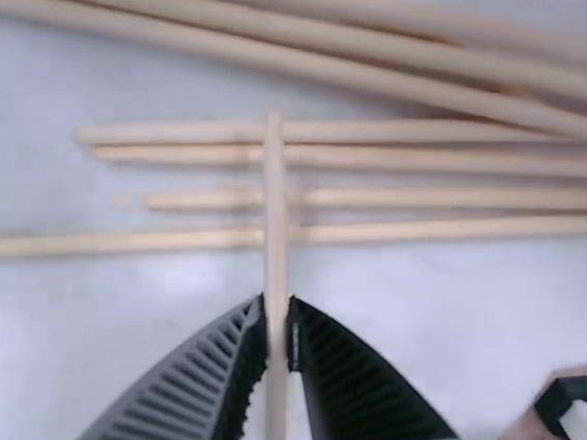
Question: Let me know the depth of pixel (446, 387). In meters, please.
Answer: 0.146 m

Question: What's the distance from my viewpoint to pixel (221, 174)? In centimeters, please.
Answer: 12.1 cm

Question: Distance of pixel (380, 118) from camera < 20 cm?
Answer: yes

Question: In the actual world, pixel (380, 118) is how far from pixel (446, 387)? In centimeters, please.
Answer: 8.7 cm

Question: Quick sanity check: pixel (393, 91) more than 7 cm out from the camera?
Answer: yes

